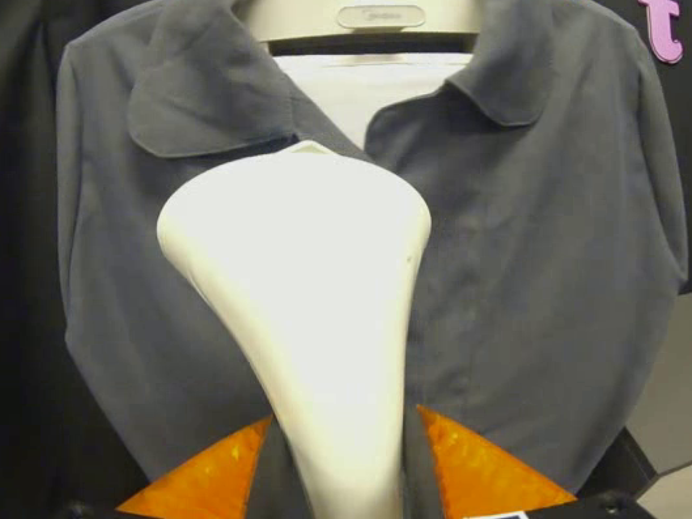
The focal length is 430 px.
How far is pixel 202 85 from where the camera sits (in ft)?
0.712

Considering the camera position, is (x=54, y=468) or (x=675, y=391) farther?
(x=54, y=468)

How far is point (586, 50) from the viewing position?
23.7 centimetres

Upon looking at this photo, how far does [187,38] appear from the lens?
21.0 cm

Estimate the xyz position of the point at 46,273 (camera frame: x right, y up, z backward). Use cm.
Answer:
(-79.8, -5.3, -94.3)

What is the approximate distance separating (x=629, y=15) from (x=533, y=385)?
1.226m

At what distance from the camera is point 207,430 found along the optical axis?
0.940 feet

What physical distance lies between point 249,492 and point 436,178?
222mm

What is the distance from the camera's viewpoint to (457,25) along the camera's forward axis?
224 mm

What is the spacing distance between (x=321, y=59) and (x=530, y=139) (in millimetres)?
145

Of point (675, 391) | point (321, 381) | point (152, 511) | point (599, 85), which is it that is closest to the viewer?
point (152, 511)

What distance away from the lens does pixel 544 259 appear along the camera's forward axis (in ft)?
0.929

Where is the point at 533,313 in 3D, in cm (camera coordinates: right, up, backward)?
(13.9, -4.7, -29.5)

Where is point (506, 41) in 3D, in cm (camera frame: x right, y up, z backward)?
(9.5, 14.6, -20.8)

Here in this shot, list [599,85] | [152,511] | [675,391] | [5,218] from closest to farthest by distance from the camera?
[152,511] → [599,85] → [675,391] → [5,218]

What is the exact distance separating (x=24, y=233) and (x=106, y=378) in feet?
2.963

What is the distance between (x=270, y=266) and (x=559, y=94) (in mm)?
240

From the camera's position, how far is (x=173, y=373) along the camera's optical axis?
27.2cm

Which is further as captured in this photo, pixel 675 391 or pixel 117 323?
pixel 675 391

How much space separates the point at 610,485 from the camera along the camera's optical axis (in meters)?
0.344

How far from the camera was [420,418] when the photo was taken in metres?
0.131

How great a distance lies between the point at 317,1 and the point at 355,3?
0.079ft

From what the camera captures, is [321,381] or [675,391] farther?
[675,391]
